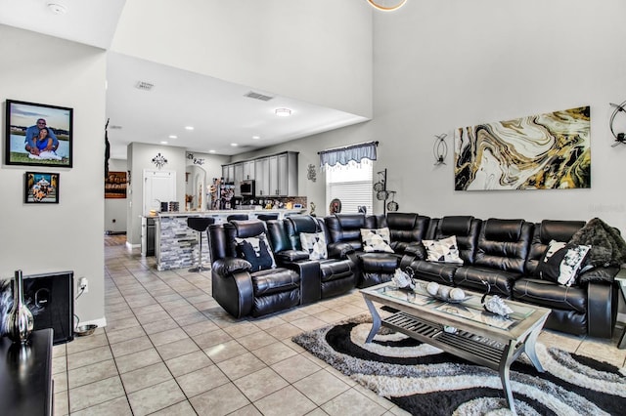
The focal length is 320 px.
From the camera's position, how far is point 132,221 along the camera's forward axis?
8.51m

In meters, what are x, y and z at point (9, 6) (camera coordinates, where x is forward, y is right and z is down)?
(2.52, -2.36, -1.57)

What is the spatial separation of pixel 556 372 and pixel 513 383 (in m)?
0.44

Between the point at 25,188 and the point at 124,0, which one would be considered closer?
the point at 124,0

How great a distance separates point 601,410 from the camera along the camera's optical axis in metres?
1.99

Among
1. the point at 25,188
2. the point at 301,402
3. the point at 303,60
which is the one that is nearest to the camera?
the point at 301,402

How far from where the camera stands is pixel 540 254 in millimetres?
3715

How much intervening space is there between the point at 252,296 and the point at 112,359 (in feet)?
4.30

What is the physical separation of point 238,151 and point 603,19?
8.55 m

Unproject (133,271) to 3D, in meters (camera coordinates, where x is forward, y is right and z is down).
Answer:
(5.83, -3.24, 1.16)

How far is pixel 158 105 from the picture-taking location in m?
5.32

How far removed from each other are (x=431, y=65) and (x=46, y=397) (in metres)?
6.00

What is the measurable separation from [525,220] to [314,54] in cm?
404

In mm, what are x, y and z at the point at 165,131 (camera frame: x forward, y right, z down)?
(7094, -3231, -1685)

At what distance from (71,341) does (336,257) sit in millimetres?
3070

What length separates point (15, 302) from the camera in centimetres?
172

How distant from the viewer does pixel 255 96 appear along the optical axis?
4918mm

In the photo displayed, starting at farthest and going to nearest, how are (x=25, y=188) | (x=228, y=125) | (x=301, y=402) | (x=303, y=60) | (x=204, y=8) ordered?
(x=228, y=125)
(x=303, y=60)
(x=204, y=8)
(x=25, y=188)
(x=301, y=402)

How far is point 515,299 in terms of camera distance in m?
3.39

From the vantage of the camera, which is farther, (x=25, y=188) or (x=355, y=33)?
(x=355, y=33)

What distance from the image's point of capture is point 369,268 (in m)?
4.56

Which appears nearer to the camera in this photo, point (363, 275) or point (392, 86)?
point (363, 275)

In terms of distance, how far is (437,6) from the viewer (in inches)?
211
